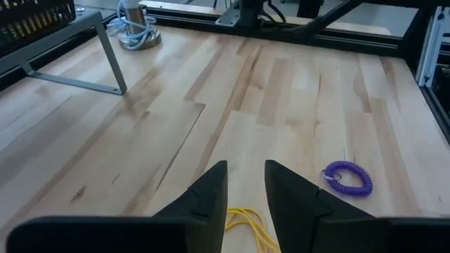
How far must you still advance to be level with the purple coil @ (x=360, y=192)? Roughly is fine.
12 cm
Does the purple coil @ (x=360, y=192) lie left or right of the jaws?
Right
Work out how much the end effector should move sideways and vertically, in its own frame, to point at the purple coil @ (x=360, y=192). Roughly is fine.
Right 14 cm, down 10 cm
